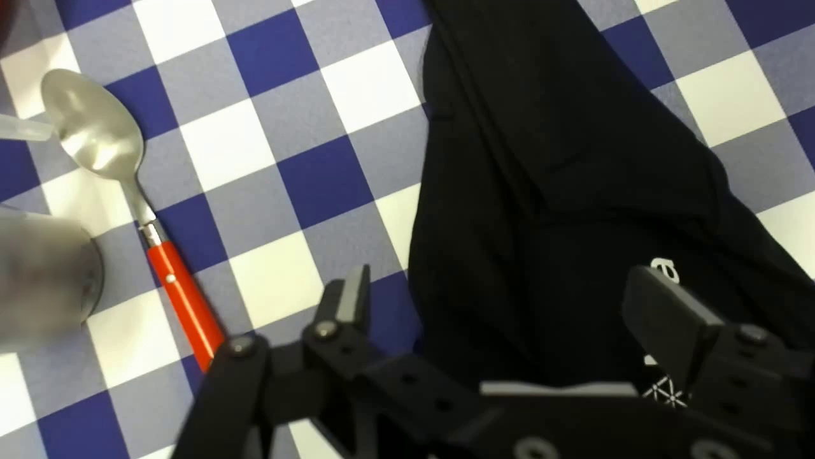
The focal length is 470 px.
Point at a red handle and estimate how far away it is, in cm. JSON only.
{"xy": [199, 324], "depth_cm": 23.9}
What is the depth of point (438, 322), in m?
0.232
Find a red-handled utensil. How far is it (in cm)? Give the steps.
Position in the image: (97, 129)
Edge pixels: (58, 69), (220, 328)
Size in pixels = sqrt((220 - 58)^2 + (328 - 69)^2) = 305 px
Real size: about 15.8 cm
Distance = focal length * real size / size in pixels = 470 * 15.8 / 305 = 24.3 cm
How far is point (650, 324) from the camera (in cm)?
14.6
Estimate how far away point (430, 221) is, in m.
0.241
